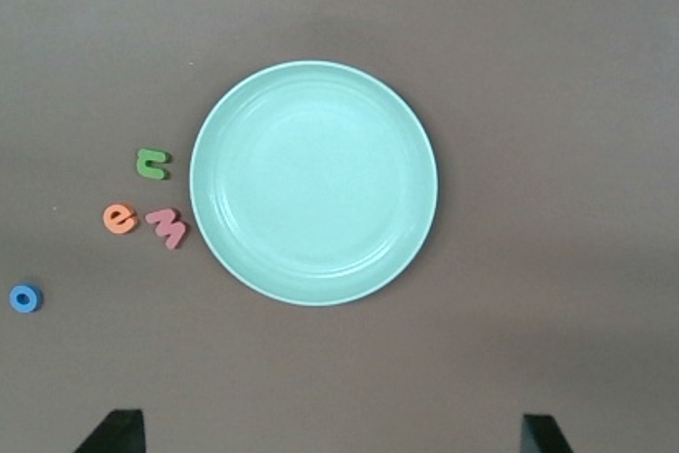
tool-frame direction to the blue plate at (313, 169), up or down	up
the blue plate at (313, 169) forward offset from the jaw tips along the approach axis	14.6 in
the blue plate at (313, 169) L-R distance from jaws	1.6 in to the left
